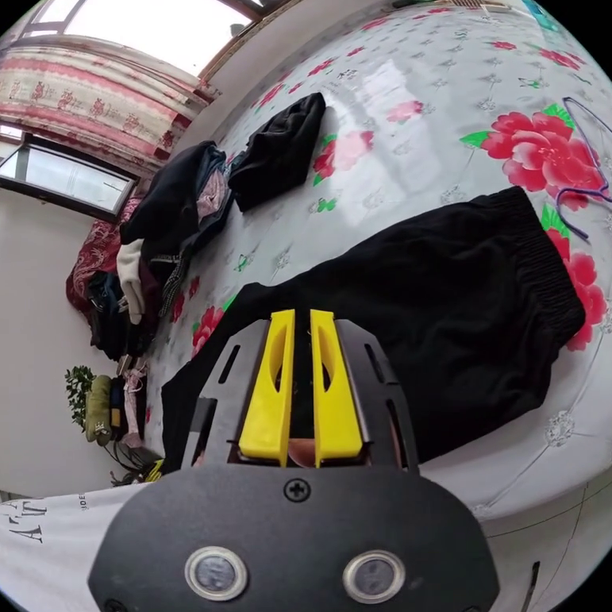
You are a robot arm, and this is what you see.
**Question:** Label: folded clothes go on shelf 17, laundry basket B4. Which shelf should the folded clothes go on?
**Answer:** Shelf 17

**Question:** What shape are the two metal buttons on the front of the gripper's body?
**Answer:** They are round.

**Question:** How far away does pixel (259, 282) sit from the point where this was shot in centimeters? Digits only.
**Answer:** 39.4

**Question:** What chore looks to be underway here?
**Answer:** Folding clothes

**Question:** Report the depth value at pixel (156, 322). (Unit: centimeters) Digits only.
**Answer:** 84.4

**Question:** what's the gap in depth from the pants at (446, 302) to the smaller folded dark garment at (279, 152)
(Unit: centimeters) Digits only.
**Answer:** 22.0

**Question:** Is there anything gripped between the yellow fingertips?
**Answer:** Nothing that can be seen

